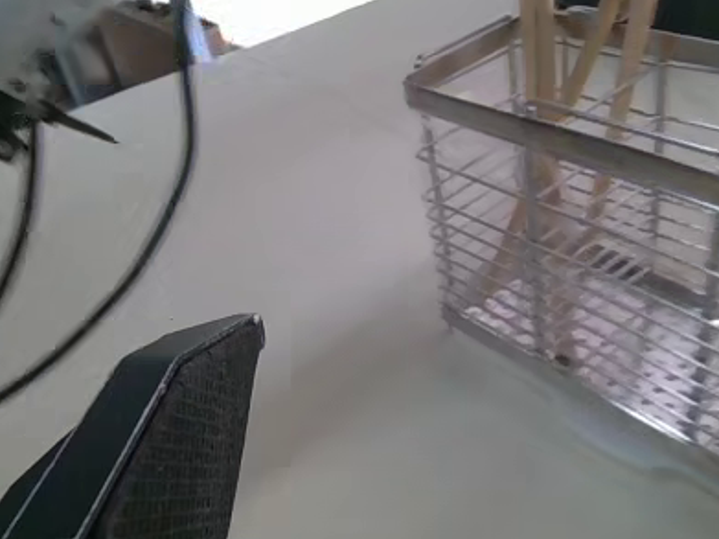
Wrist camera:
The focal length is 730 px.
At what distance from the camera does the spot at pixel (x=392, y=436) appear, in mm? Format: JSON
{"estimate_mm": 325}
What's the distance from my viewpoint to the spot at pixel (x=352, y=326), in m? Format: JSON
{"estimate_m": 0.388}
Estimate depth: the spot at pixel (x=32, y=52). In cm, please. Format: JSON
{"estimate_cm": 23.9}
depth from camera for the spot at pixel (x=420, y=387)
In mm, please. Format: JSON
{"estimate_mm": 346}
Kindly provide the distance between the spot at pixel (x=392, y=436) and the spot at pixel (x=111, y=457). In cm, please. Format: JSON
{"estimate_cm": 27.0}
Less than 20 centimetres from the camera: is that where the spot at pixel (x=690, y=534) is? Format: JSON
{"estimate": false}
